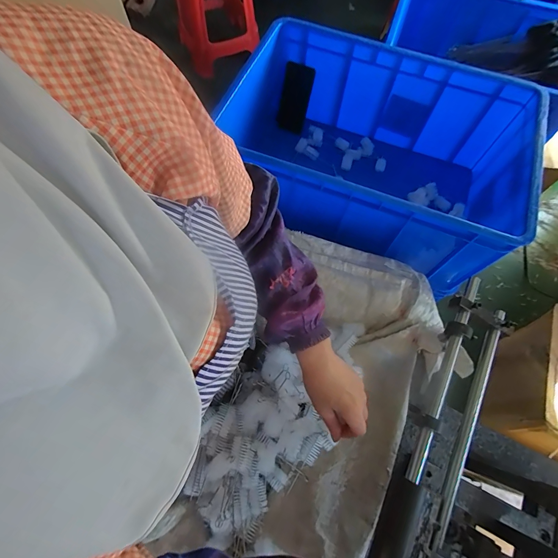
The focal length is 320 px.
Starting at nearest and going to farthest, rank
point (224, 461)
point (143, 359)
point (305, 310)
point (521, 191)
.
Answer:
point (143, 359), point (305, 310), point (224, 461), point (521, 191)

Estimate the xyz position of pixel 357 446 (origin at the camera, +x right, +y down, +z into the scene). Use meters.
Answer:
(0.123, 0.260, 0.502)

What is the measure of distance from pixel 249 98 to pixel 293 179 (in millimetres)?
466

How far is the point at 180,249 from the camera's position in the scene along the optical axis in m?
0.196

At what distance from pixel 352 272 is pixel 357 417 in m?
0.294

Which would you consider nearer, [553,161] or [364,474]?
[364,474]

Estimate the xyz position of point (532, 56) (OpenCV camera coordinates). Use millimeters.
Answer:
(871, -764, 1108)

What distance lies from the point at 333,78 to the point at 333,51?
0.065m

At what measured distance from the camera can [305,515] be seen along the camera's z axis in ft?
1.506

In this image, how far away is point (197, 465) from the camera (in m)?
0.452

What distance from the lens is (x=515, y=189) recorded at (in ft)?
2.094

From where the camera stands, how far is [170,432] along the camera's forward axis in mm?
202

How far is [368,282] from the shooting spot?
609 millimetres

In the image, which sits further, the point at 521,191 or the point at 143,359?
the point at 521,191

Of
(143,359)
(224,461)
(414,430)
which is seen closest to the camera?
(143,359)

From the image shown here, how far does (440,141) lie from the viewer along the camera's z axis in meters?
0.873

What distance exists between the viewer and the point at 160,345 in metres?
0.188

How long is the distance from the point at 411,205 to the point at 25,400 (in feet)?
1.826

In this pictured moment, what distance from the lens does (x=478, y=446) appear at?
0.510 meters

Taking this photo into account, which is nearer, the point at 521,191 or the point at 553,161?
the point at 521,191

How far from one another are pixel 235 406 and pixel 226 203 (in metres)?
0.305

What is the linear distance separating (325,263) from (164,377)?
456mm

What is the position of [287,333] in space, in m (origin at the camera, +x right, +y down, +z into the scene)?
(0.011, 0.068, 0.397)
